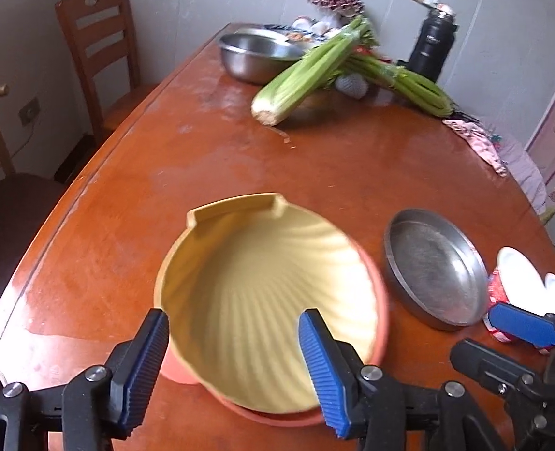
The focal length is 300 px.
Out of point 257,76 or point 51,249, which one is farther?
point 257,76

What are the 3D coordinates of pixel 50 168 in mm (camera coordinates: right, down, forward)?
(-926, -253, 946)

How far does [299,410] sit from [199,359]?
0.060m

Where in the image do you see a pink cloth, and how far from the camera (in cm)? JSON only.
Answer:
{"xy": [476, 137], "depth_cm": 58.0}

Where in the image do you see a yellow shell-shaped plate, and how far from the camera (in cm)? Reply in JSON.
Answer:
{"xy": [268, 302], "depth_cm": 18.7}

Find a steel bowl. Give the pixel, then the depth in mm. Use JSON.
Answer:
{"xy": [258, 55], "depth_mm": 409}

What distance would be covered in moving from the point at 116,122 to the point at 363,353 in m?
0.974

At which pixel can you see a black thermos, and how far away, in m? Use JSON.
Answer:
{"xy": [432, 40], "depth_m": 0.587}

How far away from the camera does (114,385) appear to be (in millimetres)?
65

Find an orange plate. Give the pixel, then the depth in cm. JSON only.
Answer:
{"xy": [382, 307], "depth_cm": 20.3}

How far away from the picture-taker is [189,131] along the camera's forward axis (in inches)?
13.07

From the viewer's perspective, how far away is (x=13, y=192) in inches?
20.65

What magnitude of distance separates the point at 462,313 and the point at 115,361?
29.4 centimetres

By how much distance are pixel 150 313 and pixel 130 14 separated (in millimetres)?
1251

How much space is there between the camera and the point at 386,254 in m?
0.245

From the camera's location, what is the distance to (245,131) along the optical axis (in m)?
0.356

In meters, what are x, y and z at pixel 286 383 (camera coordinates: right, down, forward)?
(0.007, 0.088, 0.150)

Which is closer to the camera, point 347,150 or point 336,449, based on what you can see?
point 336,449

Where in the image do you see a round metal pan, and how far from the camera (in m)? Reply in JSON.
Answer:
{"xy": [435, 268], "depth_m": 0.276}

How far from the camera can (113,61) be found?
2.772 ft

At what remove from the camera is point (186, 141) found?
317mm

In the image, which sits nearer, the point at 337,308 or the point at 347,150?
the point at 337,308

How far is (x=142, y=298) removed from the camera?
186 millimetres
